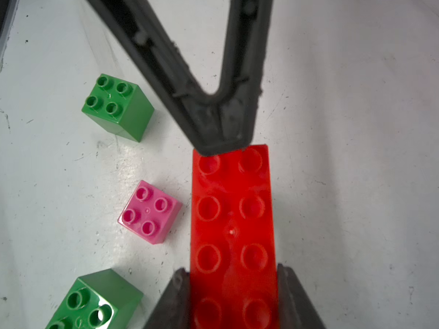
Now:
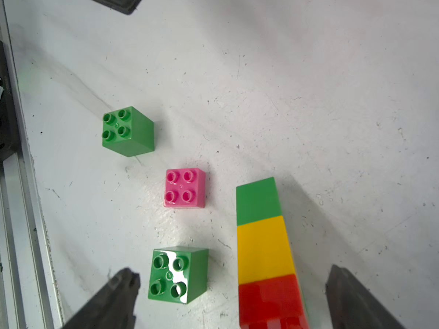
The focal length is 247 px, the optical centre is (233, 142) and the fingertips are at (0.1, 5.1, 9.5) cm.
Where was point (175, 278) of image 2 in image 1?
out of view
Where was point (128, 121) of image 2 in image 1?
[126, 98]
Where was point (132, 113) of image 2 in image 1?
[134, 92]
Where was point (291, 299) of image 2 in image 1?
out of view
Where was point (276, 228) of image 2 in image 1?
out of view
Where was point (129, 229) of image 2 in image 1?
[68, 215]
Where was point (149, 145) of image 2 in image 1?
[136, 135]
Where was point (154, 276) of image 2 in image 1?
[61, 313]
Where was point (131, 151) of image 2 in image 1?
[112, 129]
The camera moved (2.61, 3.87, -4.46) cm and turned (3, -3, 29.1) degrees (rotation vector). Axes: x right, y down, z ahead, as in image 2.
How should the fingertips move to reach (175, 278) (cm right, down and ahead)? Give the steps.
Same point in image 1: out of view, so can't triangulate
Depth ~ 17.7 cm
Right of the camera ~ -4.2 cm
Down from the camera ~ 9.1 cm
From the fingertips = (right, down, depth) - fingertips = (-4.2, 9.1, 17.7) - (0.1, 5.1, 9.5) = (-4.3, 4.0, 8.2) cm
Is that point where the fingertips would close? no
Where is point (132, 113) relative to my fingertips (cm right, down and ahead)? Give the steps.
Same point in image 1: (134, 92)
Lens distortion: small
Corrected for the turn = (134, 92) rotated by (-3, 3, -29.1) degrees = (140, 155)
Disparity in y = 155 - 113 = 42 px
Pixels from centre = 155 - 142 = 13 px
Depth = (focal length * move down - pixels from centre * move ahead) / disparity = (247 * 3.87 - 13 * (-4.46)) / 42 = (955.89 - (-57.98)) / 42 = 1013.87 / 42 = 24.1 cm
Right of the camera ~ -9.8 cm
Down from the camera ~ -2.6 cm
From the fingertips = (right, down, depth) - fingertips = (-9.8, -2.6, 24.1) - (0.1, 5.1, 9.5) = (-9.9, -7.7, 14.6) cm
Is that point where the fingertips would close? no
